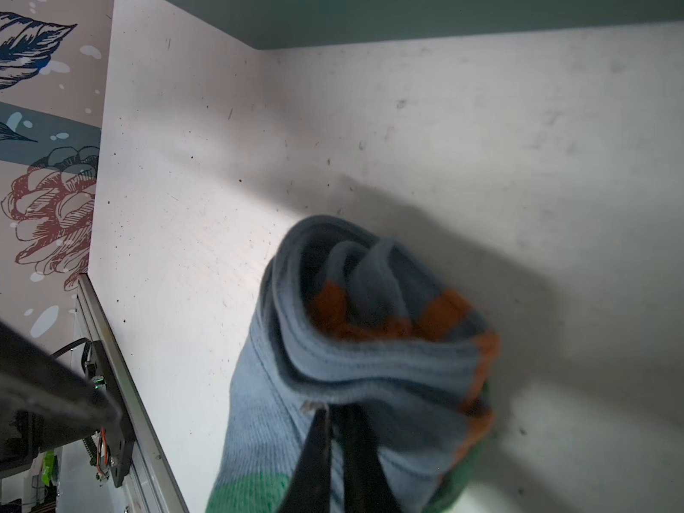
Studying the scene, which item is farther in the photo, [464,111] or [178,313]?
[178,313]

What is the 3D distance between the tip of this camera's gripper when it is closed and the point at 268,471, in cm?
3.1

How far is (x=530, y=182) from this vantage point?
0.081 metres

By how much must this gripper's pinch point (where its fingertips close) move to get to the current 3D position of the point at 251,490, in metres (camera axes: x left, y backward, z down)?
(0.029, -0.004, 0.026)

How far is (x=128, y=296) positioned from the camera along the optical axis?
1.135ft

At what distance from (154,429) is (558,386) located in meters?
0.356

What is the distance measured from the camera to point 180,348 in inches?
9.55

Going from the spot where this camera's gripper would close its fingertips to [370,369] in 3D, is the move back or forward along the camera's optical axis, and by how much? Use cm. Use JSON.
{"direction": "back", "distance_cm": 2.0}

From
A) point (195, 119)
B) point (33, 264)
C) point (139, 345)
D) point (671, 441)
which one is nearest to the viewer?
point (671, 441)

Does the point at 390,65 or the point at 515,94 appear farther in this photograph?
the point at 390,65

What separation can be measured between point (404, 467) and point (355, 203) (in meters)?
0.087

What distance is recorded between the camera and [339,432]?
80mm

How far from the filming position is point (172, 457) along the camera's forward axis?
25.1 cm

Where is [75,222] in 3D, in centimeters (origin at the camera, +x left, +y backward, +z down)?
(51.3, -54.1, -6.1)

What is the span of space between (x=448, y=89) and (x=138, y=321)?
36.7cm

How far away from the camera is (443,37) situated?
0.097m

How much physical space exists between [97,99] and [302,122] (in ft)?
1.943

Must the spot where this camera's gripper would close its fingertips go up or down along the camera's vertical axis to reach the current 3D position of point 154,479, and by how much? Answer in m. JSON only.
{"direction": "down", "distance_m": 0.154}

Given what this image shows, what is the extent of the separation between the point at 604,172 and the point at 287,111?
13.5 cm

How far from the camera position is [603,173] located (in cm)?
7.1

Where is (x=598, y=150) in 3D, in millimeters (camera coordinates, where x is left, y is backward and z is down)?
(-64, -72, -25)

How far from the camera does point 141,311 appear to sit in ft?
1.031

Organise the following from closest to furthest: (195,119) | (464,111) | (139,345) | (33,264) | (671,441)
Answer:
(671,441) → (464,111) → (195,119) → (139,345) → (33,264)

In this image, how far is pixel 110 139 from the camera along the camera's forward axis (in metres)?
0.426

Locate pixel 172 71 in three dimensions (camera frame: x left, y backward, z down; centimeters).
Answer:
(16.0, -26.6, -16.4)

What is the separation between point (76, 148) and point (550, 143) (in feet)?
2.317

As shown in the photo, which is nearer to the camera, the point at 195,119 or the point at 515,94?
the point at 515,94
